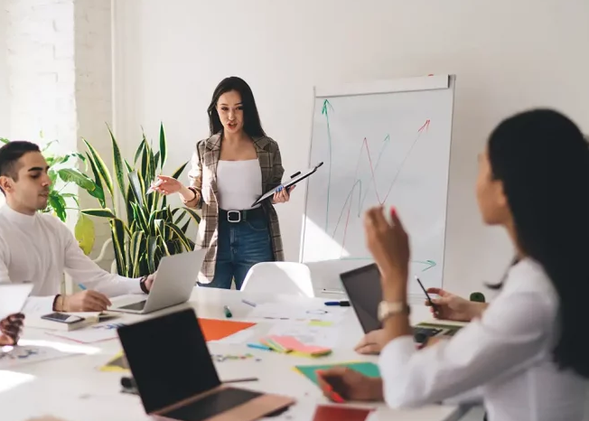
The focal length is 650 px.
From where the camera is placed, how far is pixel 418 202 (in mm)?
3434

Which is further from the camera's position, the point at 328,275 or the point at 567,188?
the point at 328,275

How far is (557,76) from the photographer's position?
130 inches

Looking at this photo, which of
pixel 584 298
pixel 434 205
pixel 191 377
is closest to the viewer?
pixel 584 298

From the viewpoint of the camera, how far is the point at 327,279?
12.0ft

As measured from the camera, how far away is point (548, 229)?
1169 mm

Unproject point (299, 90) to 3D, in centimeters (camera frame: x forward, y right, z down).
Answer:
(404, 3, -74)

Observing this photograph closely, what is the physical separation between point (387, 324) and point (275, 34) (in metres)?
3.10

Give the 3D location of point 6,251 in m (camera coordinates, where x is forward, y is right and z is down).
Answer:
(2.48, -1.09, 0.16)

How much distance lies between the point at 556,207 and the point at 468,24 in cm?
260

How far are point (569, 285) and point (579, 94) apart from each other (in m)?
2.41

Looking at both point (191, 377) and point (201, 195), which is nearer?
point (191, 377)

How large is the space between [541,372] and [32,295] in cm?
190

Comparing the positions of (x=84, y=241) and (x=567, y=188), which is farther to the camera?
(x=84, y=241)

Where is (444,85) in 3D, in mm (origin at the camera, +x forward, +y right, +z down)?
(3397, 779, -652)

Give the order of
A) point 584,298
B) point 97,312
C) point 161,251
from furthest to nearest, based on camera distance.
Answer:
point 161,251
point 97,312
point 584,298

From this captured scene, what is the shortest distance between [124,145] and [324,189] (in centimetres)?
178

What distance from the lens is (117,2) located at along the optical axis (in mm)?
4684

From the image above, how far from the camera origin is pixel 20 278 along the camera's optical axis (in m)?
2.54

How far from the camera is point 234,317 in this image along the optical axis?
2.24 m

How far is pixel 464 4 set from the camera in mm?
3516

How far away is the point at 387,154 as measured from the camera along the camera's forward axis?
11.6ft

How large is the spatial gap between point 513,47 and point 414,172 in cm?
83
